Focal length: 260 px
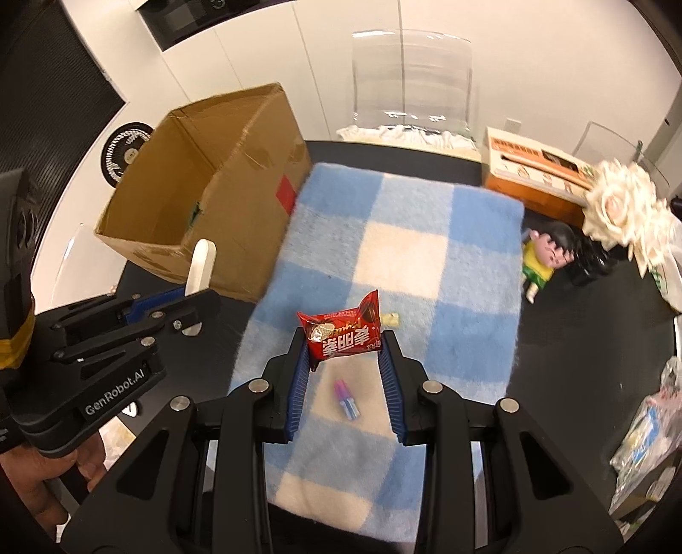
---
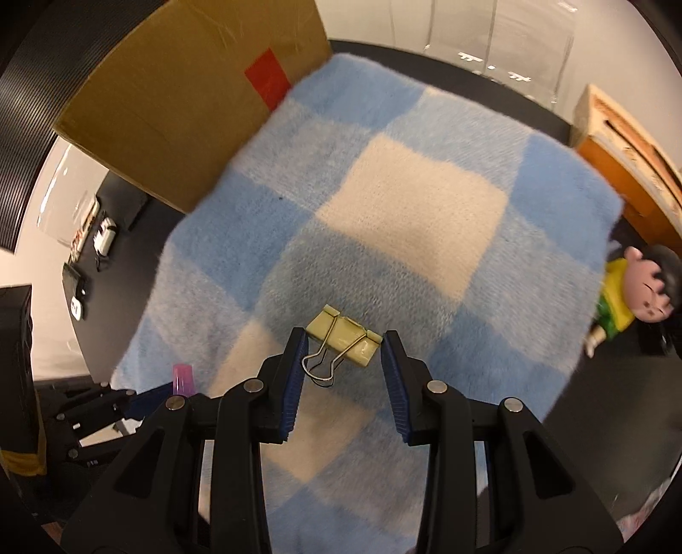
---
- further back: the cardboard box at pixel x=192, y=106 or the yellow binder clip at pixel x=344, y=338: The cardboard box.
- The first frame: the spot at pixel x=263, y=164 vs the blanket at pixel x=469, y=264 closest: The spot at pixel x=263, y=164.
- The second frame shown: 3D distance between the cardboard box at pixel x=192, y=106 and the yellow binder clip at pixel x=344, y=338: 224 millimeters.
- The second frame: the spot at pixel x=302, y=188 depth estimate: 230 millimeters.
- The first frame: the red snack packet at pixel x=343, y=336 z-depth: 111 millimeters.
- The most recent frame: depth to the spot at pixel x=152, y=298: 243 millimeters.
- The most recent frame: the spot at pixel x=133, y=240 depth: 322 millimeters.
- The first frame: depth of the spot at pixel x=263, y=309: 370 millimeters.
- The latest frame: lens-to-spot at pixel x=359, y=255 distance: 211 millimeters.
